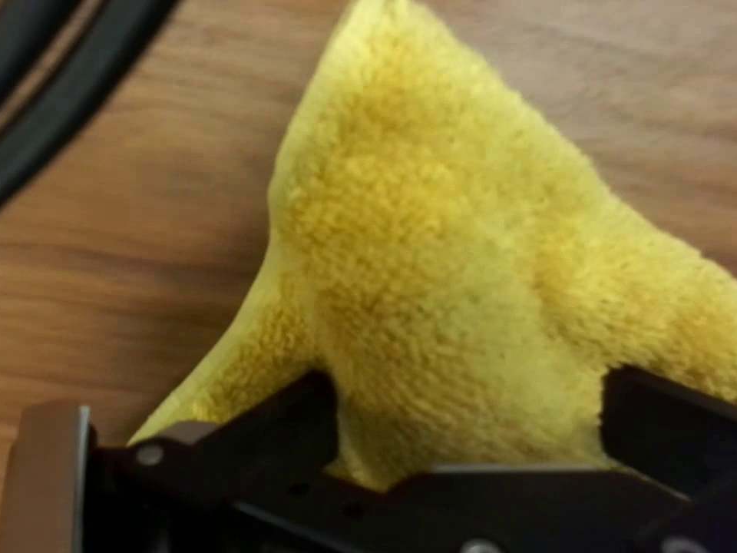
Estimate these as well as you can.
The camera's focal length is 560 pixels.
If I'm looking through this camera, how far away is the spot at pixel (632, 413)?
About 12.7 centimeters.
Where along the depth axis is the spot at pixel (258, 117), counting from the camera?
About 14.2 centimeters.
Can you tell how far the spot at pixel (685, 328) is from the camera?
About 13.0 centimeters.
